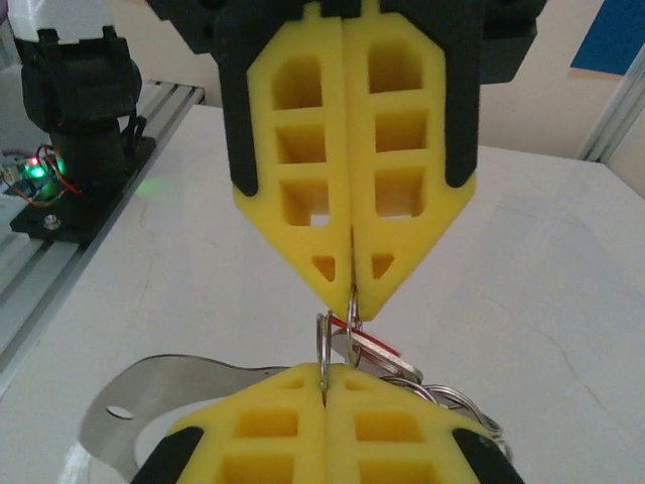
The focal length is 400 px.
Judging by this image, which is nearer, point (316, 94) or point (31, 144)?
point (316, 94)

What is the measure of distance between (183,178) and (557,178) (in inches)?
21.57

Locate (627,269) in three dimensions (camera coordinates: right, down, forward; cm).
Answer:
(35.1, 3.2, 44.9)

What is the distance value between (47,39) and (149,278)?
200mm

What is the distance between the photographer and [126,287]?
0.320m

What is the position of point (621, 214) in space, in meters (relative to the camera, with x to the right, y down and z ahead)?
(0.421, -0.039, 0.549)

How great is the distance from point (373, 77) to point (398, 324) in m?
0.279

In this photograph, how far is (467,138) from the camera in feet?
0.249

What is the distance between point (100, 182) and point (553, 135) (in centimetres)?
74.5

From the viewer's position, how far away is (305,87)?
0.279 feet

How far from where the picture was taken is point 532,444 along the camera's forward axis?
26.9cm

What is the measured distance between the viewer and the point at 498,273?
0.406 meters

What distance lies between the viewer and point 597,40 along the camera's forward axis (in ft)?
2.047

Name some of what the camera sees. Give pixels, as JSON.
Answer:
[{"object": "tiny red-tagged silvery keys", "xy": [373, 350]}]

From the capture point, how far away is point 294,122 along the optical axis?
8.0cm

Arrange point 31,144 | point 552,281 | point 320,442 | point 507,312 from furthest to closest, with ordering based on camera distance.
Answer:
1. point 31,144
2. point 552,281
3. point 507,312
4. point 320,442

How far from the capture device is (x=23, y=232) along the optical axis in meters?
0.347

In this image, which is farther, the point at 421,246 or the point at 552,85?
the point at 552,85
